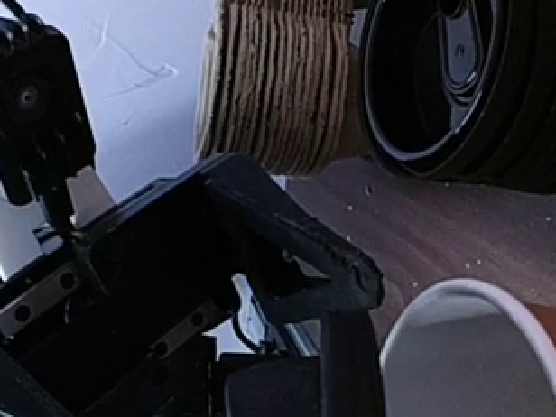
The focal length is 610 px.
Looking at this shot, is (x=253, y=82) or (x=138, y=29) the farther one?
(x=138, y=29)

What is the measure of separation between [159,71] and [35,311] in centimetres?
50.2

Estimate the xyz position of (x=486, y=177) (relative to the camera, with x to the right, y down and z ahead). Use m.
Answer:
(0.064, -0.010, 0.181)

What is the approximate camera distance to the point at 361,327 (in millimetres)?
96

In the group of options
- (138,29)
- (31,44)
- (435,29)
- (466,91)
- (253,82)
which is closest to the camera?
(31,44)

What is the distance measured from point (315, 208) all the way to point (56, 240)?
34.4cm

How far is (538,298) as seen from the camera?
227 millimetres

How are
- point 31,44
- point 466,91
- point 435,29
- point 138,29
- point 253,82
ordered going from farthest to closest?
point 138,29 → point 253,82 → point 435,29 → point 466,91 → point 31,44

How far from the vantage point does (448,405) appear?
140 millimetres

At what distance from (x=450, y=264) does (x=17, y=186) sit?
210mm

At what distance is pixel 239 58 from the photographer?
344mm

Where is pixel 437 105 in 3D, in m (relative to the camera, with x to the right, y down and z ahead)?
(0.057, -0.037, 0.212)

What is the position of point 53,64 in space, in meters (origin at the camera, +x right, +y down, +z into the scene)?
(-0.066, -0.043, 0.169)

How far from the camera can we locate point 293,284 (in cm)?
20.6

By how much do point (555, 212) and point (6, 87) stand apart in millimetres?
198

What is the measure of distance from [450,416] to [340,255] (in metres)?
0.06

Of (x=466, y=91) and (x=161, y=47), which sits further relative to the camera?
(x=161, y=47)

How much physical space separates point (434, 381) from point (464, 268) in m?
0.15

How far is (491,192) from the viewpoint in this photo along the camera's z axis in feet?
0.88

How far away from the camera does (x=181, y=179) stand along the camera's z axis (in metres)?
0.21

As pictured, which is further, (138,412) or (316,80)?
(316,80)

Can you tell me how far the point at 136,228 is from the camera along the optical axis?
0.20 meters

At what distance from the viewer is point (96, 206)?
21.4cm
